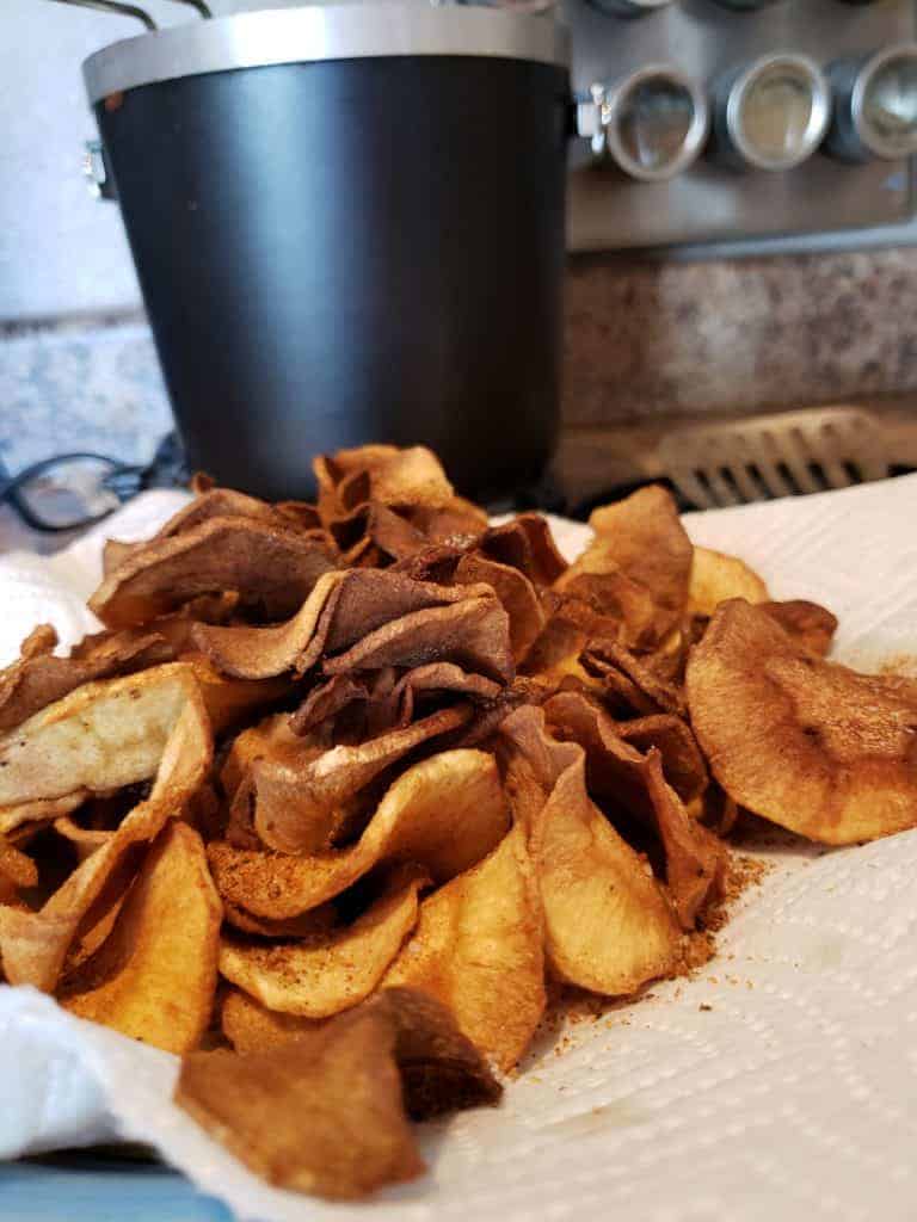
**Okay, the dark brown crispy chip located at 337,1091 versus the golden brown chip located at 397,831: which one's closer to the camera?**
dark brown crispy chip

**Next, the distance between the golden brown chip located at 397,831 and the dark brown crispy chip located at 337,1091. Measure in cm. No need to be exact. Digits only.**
5

